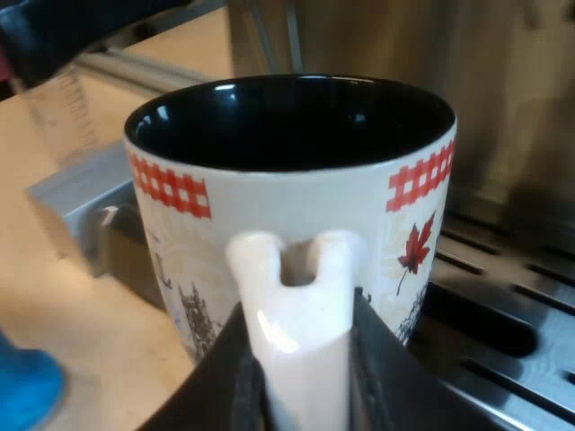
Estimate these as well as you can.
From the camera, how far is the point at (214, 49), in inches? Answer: 27.5 in.
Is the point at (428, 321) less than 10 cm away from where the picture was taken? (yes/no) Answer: No.
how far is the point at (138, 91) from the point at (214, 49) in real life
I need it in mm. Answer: The distance is about 138 mm.
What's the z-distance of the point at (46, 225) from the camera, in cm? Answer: Roughly 36.7 cm.
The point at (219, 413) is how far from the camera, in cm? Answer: Estimated at 7.1 cm.
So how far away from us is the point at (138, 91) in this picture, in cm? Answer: About 60.6 cm.
